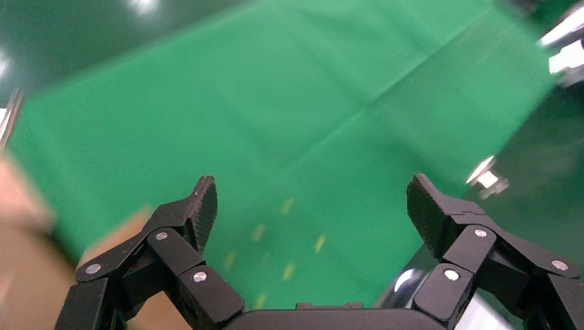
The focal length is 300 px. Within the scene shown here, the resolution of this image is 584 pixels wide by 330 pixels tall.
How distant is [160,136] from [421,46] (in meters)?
0.600

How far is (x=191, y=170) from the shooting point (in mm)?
488

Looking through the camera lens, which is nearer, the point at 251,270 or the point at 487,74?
the point at 251,270

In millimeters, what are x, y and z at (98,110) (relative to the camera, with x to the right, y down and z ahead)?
(-310, -93, 475)

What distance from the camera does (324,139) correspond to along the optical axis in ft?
1.850

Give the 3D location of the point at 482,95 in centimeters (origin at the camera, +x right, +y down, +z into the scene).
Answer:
(44.1, -17.0, 69.1)

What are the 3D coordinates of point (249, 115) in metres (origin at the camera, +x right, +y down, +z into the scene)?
(-0.077, -0.097, 0.541)

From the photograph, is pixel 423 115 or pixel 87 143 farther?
pixel 423 115

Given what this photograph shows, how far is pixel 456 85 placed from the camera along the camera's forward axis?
0.684 metres

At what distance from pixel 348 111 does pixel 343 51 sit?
0.452 feet

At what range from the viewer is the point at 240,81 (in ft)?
1.815

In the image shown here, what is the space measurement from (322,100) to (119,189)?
38.7 cm

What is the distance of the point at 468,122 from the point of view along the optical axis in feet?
2.163

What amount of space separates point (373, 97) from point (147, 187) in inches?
18.06

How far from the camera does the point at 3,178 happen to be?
413 millimetres

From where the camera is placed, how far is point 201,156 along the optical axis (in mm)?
498

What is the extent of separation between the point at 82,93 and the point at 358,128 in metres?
0.481

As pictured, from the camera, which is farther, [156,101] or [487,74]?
[487,74]

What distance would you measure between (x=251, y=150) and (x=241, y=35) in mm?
237

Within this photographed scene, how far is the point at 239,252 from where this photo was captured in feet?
1.524

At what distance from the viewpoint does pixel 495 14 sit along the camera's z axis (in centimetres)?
80.0
